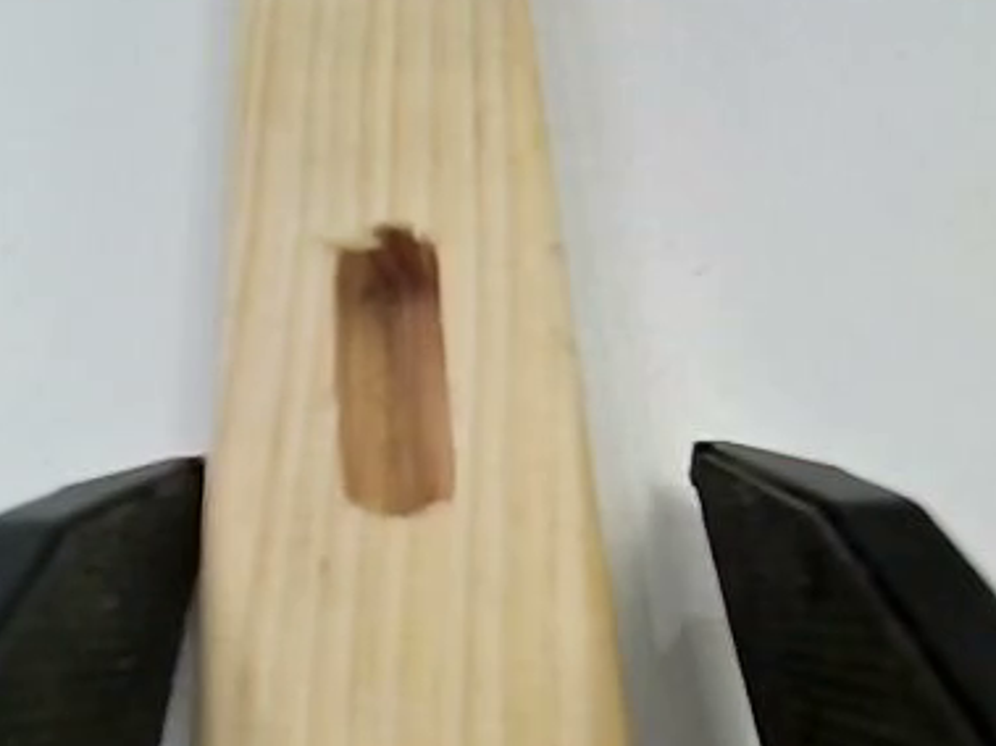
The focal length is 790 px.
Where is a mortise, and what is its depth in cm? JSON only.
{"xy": [392, 348], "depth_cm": 9.1}
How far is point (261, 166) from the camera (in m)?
0.100
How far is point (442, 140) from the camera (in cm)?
10.0
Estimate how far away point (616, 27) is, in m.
0.142
